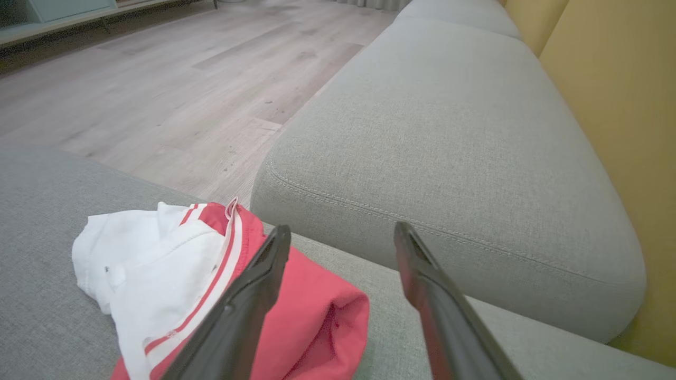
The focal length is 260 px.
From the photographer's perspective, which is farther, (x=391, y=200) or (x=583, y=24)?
(x=583, y=24)

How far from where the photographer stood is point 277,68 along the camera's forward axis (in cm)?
146.6

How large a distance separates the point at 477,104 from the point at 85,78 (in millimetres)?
1805

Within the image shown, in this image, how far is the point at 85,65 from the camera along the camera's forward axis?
1.37 meters

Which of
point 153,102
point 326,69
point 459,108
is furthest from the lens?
point 326,69

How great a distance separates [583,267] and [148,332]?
43.0 cm

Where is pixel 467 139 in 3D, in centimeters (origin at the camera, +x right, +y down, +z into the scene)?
(20.0, -11.3, 40.4)

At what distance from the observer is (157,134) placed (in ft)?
3.24

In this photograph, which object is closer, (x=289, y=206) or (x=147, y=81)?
(x=289, y=206)

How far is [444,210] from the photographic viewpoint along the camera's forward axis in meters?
0.33

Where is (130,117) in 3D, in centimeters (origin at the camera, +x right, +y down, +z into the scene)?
(-85.9, -38.9, 105.2)

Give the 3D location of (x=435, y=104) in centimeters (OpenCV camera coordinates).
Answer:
(17.6, -19.5, 47.1)

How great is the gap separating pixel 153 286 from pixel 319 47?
6.437 feet

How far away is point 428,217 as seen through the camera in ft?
1.08

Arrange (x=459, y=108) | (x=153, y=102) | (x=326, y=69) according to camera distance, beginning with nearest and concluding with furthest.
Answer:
(x=459, y=108) → (x=153, y=102) → (x=326, y=69)

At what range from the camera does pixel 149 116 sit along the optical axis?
1.07 metres

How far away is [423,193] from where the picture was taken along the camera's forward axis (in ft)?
1.11

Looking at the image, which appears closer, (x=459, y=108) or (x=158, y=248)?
(x=158, y=248)

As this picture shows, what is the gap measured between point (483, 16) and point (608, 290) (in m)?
1.44

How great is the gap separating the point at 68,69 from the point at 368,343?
6.768 feet

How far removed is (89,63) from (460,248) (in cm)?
207.9

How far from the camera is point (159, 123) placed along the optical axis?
103.9 cm

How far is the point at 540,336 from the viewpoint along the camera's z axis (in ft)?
0.70
